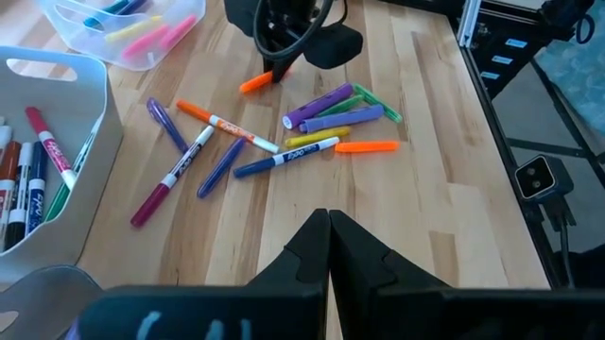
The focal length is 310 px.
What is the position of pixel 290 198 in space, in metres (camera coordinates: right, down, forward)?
(-0.015, 0.028, 0.331)

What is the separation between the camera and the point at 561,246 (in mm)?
344

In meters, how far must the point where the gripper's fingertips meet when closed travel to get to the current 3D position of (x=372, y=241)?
0.031

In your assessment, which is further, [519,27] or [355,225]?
[519,27]

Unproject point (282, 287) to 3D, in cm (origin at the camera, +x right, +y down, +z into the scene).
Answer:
(-0.3, 1.3, 3.6)

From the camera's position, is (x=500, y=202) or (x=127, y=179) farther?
(x=500, y=202)

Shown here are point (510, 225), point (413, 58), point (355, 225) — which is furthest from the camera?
point (413, 58)

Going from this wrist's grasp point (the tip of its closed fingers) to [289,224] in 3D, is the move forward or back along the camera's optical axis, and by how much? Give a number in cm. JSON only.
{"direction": "forward", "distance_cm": 20.5}

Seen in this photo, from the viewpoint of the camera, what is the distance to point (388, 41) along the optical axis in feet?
1.768

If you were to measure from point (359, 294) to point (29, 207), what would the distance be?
320 mm

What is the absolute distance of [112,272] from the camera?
0.856ft

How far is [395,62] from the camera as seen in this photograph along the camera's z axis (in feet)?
1.659

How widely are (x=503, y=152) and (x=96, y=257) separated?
1.647ft

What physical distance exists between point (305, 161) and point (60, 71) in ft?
1.047

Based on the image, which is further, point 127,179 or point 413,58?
point 413,58

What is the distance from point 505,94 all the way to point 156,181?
2.353 meters

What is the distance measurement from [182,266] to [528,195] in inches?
15.73

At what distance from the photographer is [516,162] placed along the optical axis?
420 millimetres

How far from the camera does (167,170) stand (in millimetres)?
324

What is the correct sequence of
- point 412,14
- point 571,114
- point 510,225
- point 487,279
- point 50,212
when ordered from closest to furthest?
1. point 50,212
2. point 487,279
3. point 510,225
4. point 412,14
5. point 571,114

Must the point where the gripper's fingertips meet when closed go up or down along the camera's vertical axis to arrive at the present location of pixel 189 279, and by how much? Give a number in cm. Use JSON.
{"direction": "down", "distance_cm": 7.5}

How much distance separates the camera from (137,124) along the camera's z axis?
0.349 meters

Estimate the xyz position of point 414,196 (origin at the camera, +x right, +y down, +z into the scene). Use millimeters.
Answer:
(130, 28, 362)

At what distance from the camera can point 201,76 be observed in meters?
0.409

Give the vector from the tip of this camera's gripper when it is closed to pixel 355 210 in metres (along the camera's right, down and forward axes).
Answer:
(0.046, 0.022, 0.228)

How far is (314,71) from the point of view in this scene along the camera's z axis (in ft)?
1.496

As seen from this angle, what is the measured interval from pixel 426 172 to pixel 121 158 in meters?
0.354
